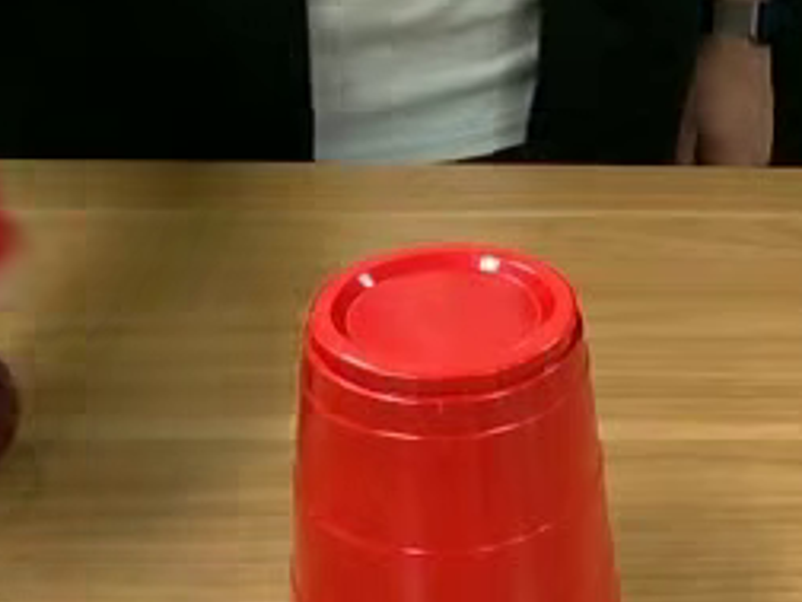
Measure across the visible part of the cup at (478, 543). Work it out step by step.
Actual size ≈ 7.5 cm
Endpoints: (294, 543), (612, 543)
Size in pixels = 612 - 294 = 318 px
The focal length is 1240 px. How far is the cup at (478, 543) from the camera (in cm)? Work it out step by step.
Distance from the camera = focal length * actual size / size in pixels = 1240 * 7.5 / 318 = 29.2 cm
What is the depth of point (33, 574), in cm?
36.2
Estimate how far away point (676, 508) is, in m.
0.40
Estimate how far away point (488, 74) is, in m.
0.71
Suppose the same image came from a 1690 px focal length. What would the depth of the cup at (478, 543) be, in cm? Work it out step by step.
Distance from the camera = focal length * actual size / size in pixels = 1690 * 7.5 / 318 = 39.9 cm
